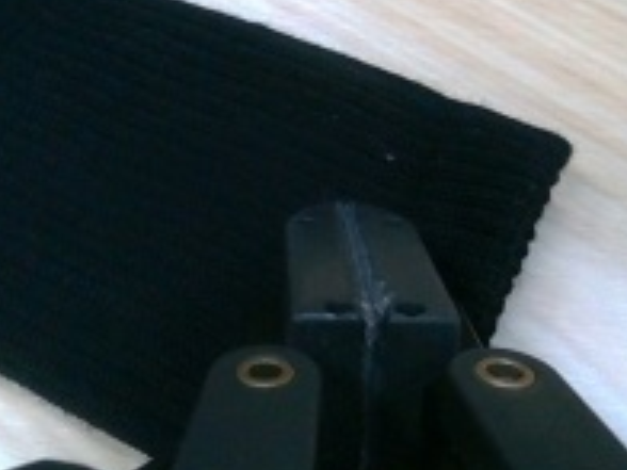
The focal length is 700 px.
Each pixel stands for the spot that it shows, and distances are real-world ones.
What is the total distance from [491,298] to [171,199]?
0.153 ft

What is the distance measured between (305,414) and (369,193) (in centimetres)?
4.4

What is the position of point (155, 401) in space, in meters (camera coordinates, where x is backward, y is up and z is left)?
(-0.089, -0.021, 0.021)

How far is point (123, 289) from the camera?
94 millimetres

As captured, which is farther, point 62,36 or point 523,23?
point 523,23

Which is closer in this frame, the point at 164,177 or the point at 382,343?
the point at 382,343

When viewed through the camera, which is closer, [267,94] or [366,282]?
[366,282]

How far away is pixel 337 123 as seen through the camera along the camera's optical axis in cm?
10.6

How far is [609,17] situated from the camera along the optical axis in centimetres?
13.8

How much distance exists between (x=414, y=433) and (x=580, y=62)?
0.088 meters

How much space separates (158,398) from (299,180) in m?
0.036

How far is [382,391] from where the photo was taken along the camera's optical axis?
0.076 m

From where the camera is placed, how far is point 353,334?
0.075 meters

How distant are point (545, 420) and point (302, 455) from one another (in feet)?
0.075

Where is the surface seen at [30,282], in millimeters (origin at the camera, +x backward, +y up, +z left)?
(-94, -7, 39)

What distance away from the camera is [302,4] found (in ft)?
0.449

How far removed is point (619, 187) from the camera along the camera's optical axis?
0.412 ft

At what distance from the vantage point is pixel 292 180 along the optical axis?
101 millimetres

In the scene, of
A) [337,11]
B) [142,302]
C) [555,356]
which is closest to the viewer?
[142,302]

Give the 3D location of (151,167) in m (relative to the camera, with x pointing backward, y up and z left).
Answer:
(-0.103, 0.010, 0.024)

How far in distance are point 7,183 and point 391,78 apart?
0.065 m

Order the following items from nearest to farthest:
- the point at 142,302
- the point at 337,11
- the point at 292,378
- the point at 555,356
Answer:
1. the point at 292,378
2. the point at 142,302
3. the point at 555,356
4. the point at 337,11

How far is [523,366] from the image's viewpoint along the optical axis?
0.074 m
